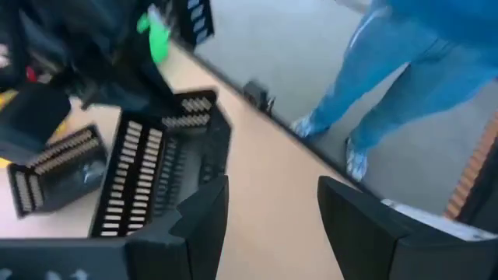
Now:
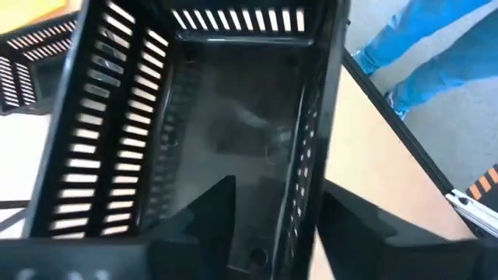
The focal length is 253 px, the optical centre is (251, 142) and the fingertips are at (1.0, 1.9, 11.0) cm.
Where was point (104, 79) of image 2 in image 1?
[126, 160]
